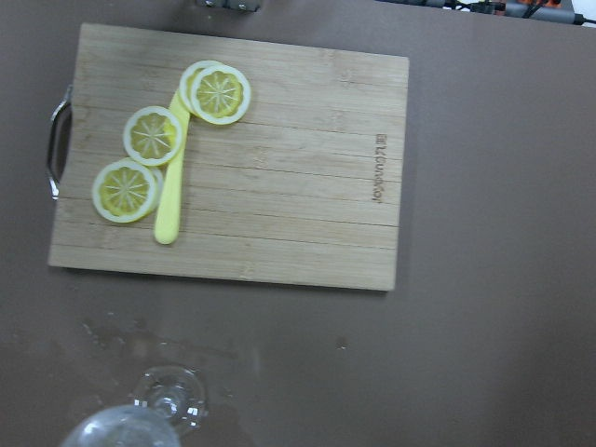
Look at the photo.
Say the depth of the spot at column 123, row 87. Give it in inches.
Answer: 16.5in
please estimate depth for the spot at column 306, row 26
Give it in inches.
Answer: 17.7in
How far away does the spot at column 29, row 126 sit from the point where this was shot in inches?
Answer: 16.8in
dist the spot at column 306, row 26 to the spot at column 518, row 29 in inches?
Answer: 9.1in
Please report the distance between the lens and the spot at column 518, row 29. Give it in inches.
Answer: 18.4in
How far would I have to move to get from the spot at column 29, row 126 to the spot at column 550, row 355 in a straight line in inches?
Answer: 22.6in
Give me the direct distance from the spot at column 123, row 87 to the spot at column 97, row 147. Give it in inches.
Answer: 2.5in
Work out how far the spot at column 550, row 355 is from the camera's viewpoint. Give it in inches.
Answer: 17.2in
